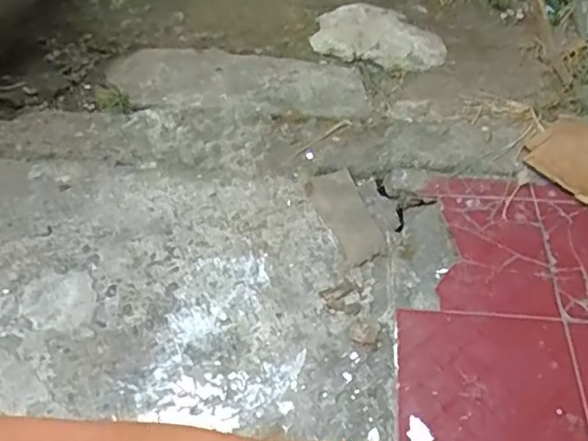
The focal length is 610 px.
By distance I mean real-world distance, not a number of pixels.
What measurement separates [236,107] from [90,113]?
259 millimetres

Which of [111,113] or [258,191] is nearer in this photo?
[258,191]

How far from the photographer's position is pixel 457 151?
93.8cm

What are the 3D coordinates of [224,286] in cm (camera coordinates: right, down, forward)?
(-9.2, 8.8, 80.1)

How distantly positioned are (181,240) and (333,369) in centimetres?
29.5

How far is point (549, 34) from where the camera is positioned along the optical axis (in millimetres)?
1240

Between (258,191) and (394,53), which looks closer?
(258,191)

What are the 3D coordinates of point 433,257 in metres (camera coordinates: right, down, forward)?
(0.186, 0.049, 0.805)

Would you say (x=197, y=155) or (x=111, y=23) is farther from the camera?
(x=111, y=23)

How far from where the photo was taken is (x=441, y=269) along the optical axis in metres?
0.79

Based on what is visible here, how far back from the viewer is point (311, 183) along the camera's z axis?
931mm

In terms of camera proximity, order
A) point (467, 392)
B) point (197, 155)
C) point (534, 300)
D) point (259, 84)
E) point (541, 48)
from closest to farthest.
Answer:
1. point (467, 392)
2. point (534, 300)
3. point (197, 155)
4. point (259, 84)
5. point (541, 48)

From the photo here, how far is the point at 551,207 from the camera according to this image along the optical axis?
85.9 cm

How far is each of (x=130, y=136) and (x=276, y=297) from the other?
40.8 cm

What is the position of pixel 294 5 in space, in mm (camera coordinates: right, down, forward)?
(0, -460, 1298)

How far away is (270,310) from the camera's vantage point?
775 millimetres

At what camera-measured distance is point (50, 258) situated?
2.772ft

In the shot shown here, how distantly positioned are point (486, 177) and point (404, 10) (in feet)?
1.83

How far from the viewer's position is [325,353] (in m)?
0.73

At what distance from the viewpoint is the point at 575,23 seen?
1.25 metres

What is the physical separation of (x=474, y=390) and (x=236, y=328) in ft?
0.95

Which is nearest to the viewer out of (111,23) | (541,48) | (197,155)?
(197,155)

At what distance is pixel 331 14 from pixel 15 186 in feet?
2.33
